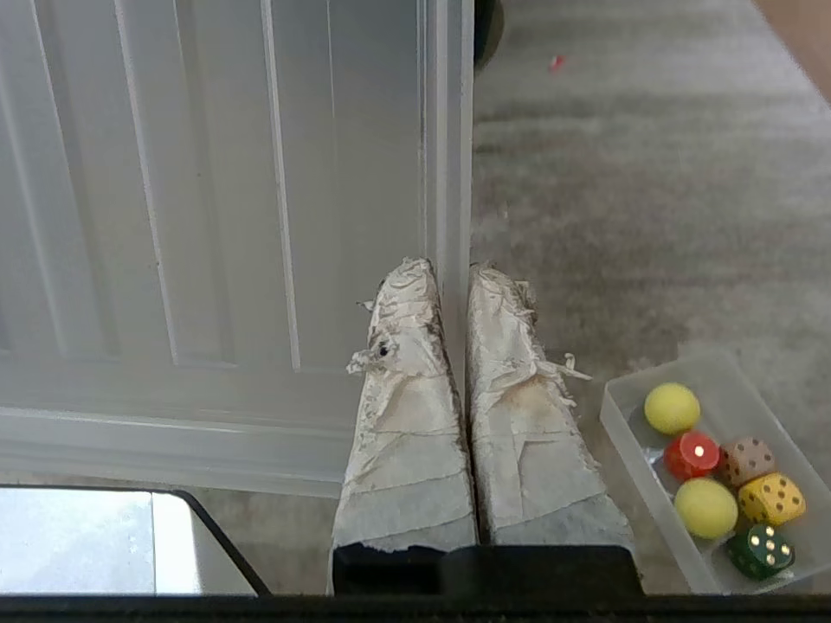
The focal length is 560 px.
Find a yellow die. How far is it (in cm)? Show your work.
Location: (772, 499)
Endpoints: (743, 513), (798, 487)
Size in the image = √((798 − 743)² + (513 − 487)²) = 61 px
True size ≈ 6.7 cm
Distance = focal length × true size ÷ size in the image = 560 × 6.7 ÷ 61 = 61.5 cm
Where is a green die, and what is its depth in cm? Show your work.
Location: (760, 552)
Endpoints: (734, 565), (785, 539)
Size in the image = √((785 − 734)² + (565 − 539)²) = 57 px
True size ≈ 6.1 cm
Distance = focal length × true size ÷ size in the image = 560 × 6.1 ÷ 57 = 59.9 cm
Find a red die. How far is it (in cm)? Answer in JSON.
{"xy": [691, 456], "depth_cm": 66.6}
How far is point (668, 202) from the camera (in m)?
0.974
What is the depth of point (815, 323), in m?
0.828
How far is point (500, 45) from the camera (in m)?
1.280
